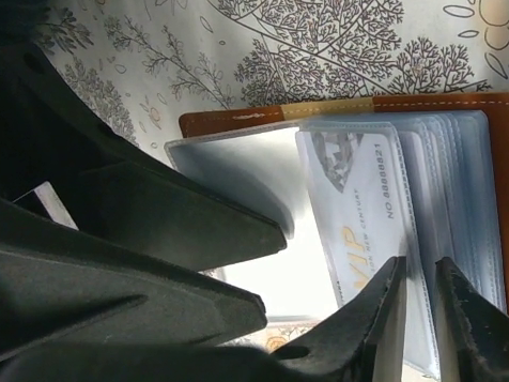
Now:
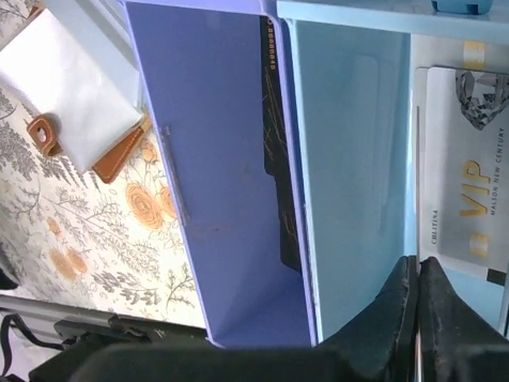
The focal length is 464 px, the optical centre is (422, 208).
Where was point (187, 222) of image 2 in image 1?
out of view
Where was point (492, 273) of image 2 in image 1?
out of view
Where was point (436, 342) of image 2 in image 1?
on the gripper
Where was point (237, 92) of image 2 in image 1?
out of view
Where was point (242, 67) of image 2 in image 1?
out of view
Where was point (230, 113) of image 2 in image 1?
out of view
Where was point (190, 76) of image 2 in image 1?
out of view
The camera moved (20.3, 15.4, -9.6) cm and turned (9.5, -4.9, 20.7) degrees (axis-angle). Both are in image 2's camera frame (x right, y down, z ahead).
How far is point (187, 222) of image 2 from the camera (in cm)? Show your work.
In image 1: out of view, so can't triangulate
Depth ≈ 19.9 cm
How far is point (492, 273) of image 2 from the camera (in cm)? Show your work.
In image 1: out of view, so can't triangulate
Depth ≈ 21.3 cm
